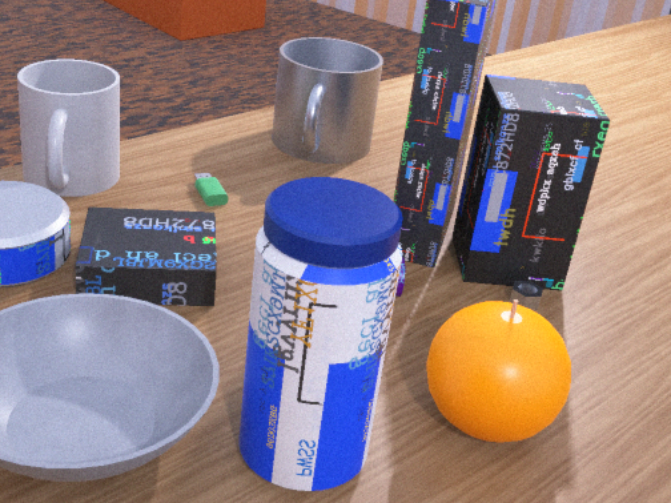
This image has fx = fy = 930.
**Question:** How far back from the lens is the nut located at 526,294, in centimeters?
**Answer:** 61.7

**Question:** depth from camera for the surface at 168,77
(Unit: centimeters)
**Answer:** 285.7

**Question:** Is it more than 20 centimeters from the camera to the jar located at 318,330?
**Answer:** yes

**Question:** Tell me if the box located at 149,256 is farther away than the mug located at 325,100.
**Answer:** no

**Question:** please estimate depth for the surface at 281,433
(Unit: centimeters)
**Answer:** 43.3

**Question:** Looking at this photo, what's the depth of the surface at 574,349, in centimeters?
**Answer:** 58.7

